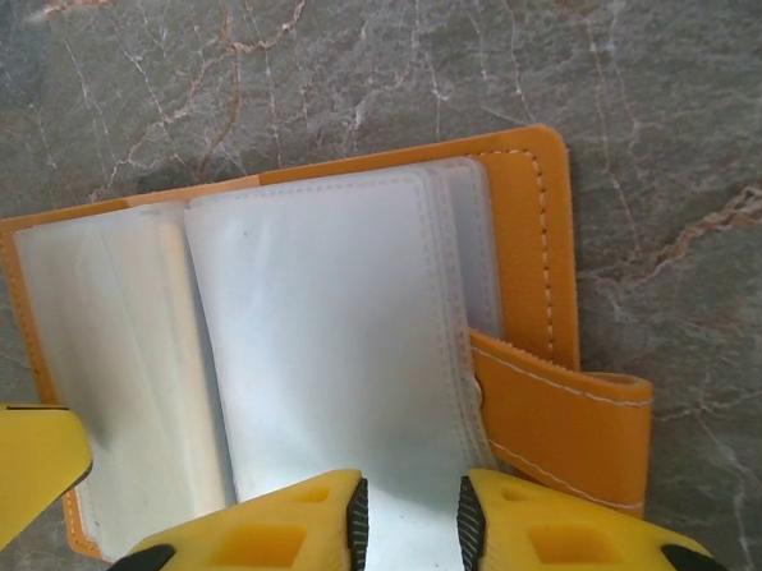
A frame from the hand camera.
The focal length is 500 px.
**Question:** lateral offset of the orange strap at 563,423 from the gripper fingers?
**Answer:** right by 2.3 centimeters

